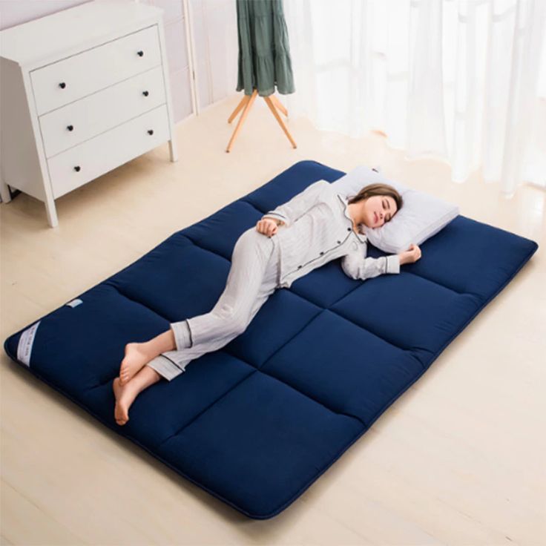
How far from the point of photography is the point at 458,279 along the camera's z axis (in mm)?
3145

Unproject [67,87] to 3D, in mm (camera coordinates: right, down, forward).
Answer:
(-816, -737, 3430)

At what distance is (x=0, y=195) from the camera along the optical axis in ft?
12.4

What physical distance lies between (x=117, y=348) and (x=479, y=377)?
120 centimetres

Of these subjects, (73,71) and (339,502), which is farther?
(73,71)

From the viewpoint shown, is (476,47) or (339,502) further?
(476,47)

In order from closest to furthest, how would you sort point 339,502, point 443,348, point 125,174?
point 339,502 < point 443,348 < point 125,174

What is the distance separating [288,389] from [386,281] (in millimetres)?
656

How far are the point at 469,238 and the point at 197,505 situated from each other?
5.08ft

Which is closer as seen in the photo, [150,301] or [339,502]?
[339,502]

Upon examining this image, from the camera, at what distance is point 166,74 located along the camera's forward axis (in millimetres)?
3855

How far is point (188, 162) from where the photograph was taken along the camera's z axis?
13.6 feet

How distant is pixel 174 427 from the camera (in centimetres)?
257

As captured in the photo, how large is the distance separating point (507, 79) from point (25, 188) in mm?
2068

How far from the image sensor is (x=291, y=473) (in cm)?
241

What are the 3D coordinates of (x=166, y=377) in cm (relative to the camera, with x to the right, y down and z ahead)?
(-33, 33, 271)

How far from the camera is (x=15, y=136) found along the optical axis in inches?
137

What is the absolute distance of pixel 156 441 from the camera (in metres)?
2.54

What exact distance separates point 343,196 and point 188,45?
1.47m

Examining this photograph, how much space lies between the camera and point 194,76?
4.42 m

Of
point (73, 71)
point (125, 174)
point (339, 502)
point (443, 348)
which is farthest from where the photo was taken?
point (125, 174)

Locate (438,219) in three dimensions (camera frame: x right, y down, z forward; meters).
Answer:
(0.64, -0.20, 3.33)

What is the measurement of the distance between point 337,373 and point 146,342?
24.6 inches
